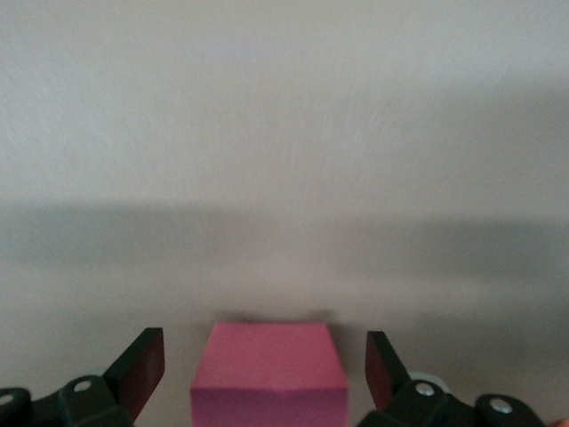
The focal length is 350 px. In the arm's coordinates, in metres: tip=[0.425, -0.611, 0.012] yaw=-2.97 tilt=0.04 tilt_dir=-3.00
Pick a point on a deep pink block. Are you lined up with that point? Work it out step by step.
Deep pink block: pixel (265, 374)
Where the gripper would land: (265, 347)
Gap right in the image ≈ 0.001 m
Gap up in the image ≈ 0.003 m
Image right, in the arm's axes = (cos(yaw), sin(yaw)) = (cos(-2.97), sin(-2.97)) = (-0.985, -0.171)
Image up, in the arm's axes = (-sin(yaw), cos(yaw)) = (0.171, -0.985)
Move = gap right × image right + gap up × image up = 0.001 × (-0.985, -0.171) + 0.003 × (0.171, -0.985) = (0.000, -0.003) m
Target = tip + move = (0.425, -0.611) + (0.000, -0.003) = (0.425, -0.614) m
Length of the move = √(0.000² + (-0.003)²) = 0.003 m
Lined up (within 0.02 m)? 0.003 < 0.02, so yes
